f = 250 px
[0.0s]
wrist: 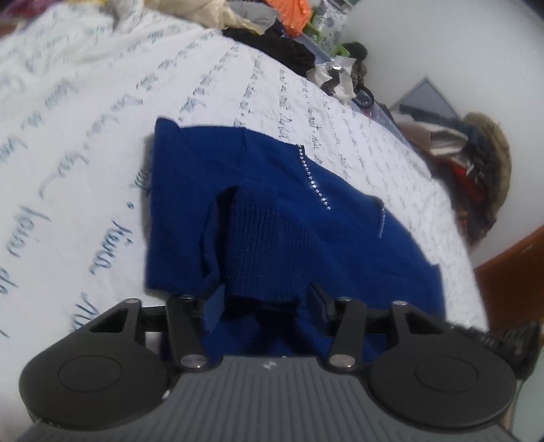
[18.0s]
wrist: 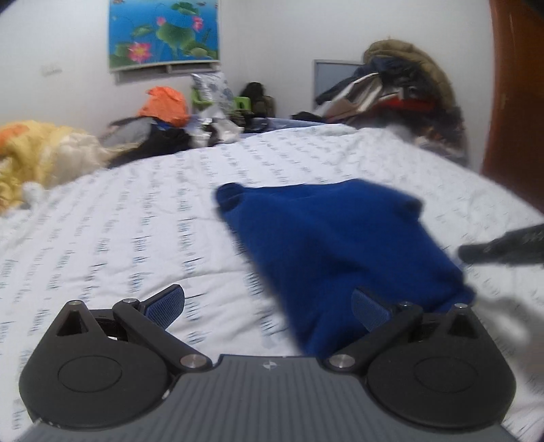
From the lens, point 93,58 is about 1.35 meters away.
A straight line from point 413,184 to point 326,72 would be 2.19 meters long.
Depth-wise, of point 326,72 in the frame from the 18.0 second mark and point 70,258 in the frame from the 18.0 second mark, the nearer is point 70,258 in the frame from the 18.0 second mark.
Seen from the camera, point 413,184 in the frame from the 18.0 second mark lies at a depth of 0.47 meters.
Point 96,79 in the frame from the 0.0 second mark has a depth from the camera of 0.20 meters.
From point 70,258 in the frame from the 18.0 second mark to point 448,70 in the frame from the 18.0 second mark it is 2.46 meters.
